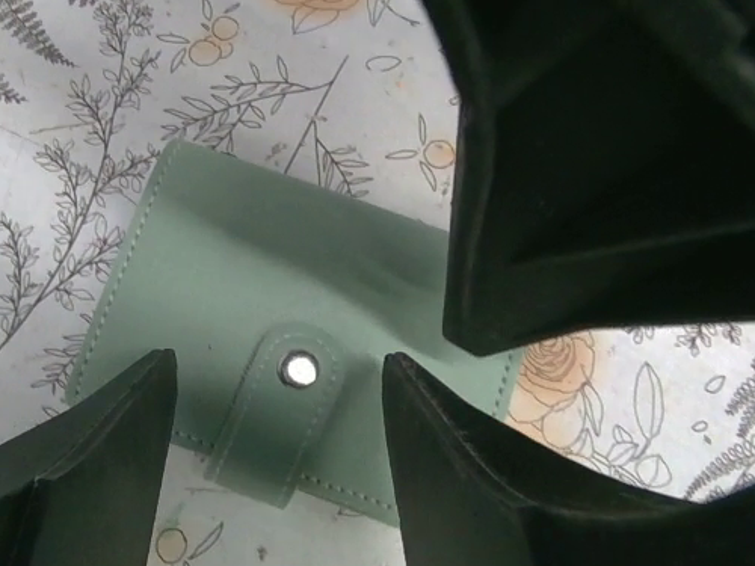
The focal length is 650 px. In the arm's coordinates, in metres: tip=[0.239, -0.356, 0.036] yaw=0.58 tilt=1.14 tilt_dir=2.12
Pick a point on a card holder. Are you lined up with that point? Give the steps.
Card holder: pixel (249, 267)
Spot straight below the gripper: (278, 369)
Offset right in the picture ~ -0.007 m
Offset up in the picture ~ 0.027 m
Picture right, in the arm's axes = (cos(yaw), sin(yaw)) = (cos(0.58), sin(0.58)) = (0.836, 0.548)
Picture up, in the arm's axes = (-sin(yaw), cos(yaw)) = (-0.548, 0.836)
Move = offset right * picture right + offset up * picture up = -0.007 * (0.836, 0.548) + 0.027 * (-0.548, 0.836) = (-0.021, 0.019) m
Target = tip + move = (0.239, -0.356) + (-0.021, 0.019) = (0.218, -0.337) m
Distance to move = sqrt((-0.021)**2 + 0.019**2) = 0.028 m
Lined up (within 0.02 m)? 0.028 >= 0.02, so no
